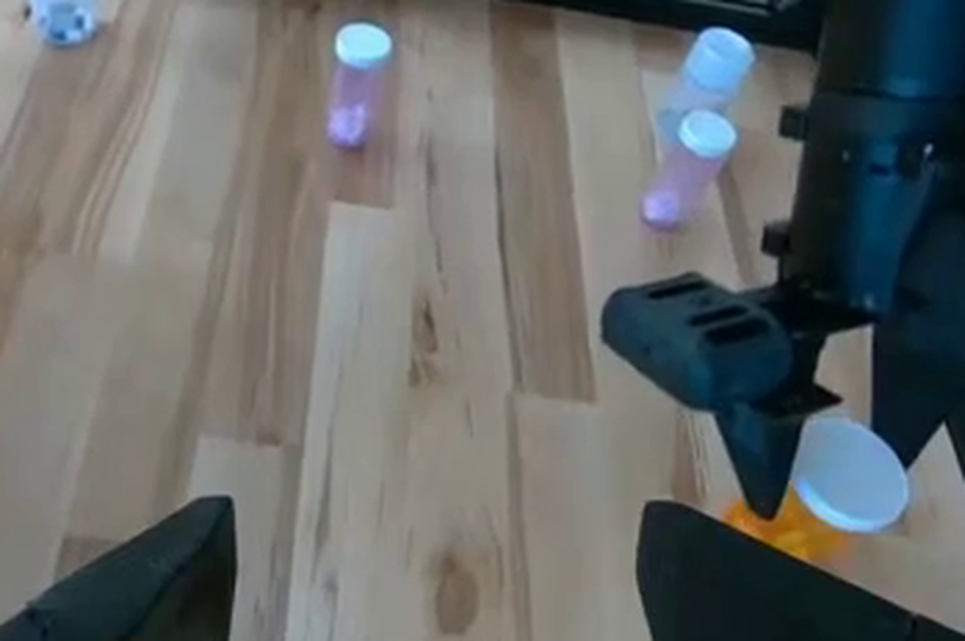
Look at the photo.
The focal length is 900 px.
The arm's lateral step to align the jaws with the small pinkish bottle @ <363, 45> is 0.016m to the left.
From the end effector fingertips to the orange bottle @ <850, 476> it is 0.281m.
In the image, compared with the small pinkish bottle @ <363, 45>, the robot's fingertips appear lower.
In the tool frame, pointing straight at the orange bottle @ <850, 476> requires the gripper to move down.
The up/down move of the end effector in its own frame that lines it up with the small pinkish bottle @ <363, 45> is 0.064m up.
